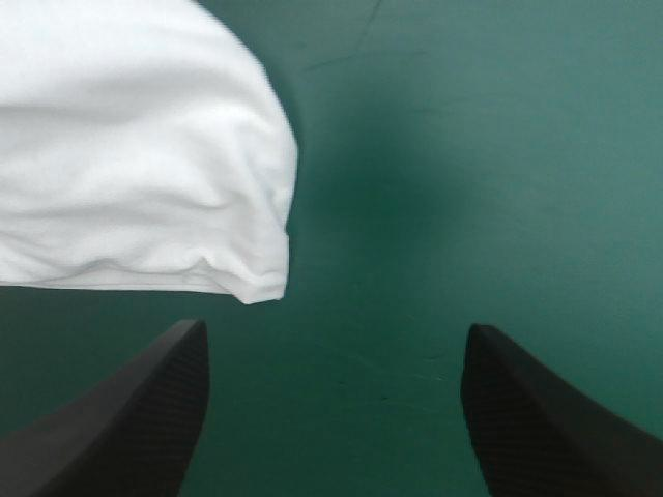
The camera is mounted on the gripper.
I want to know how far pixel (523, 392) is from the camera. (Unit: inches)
4 inches.
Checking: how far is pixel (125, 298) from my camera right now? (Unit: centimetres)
22 centimetres.
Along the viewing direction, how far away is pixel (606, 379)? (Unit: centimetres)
21 centimetres.
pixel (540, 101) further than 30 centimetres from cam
No.
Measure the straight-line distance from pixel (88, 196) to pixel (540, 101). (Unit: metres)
0.18 metres.
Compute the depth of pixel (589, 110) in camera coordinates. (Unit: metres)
0.19 metres.
